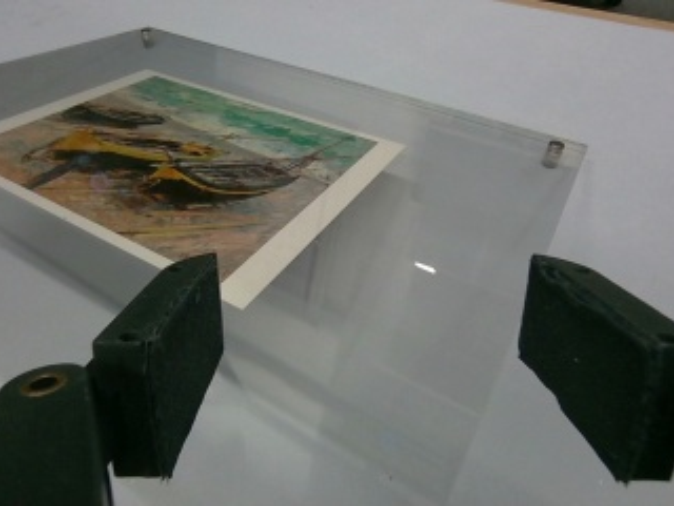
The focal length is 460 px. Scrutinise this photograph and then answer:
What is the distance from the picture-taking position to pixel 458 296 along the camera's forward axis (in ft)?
0.643

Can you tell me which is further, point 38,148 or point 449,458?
point 38,148

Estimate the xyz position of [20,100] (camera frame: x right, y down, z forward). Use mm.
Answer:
(-224, -108, 319)

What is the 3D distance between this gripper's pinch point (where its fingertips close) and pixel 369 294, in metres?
0.089

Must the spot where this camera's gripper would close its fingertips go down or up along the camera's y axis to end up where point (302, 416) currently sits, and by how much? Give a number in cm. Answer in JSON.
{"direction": "down", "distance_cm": 5.4}

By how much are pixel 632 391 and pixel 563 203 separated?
0.565 feet

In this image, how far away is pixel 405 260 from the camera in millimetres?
210

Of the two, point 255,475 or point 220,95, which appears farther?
point 220,95

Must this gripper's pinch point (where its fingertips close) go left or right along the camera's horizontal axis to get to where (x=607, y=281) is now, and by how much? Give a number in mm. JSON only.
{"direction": "right", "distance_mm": 43}

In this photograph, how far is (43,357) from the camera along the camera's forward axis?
19.2 centimetres

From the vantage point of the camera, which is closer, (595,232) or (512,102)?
(595,232)

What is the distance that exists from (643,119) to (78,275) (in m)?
0.310

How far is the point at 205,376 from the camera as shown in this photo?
87mm

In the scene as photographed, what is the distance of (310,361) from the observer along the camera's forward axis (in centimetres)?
18.3

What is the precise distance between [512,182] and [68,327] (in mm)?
222

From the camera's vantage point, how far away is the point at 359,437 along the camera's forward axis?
0.164 metres

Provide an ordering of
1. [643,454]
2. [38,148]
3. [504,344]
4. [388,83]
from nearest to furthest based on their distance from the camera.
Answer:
[643,454] → [504,344] → [38,148] → [388,83]

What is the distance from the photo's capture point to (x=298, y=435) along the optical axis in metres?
0.165

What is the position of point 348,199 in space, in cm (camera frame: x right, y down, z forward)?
(0.5, -2.2, 18.8)

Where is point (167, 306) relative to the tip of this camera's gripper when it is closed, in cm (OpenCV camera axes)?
(-3.5, 0.2, -3.8)

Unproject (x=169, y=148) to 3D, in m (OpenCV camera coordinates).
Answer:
(-0.077, -0.048, 0.210)

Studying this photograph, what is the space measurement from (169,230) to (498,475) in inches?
5.57

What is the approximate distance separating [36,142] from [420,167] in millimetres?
187

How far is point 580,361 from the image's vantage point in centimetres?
8.2

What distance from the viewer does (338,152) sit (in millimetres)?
217

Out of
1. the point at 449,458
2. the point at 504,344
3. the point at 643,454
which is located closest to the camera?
the point at 643,454
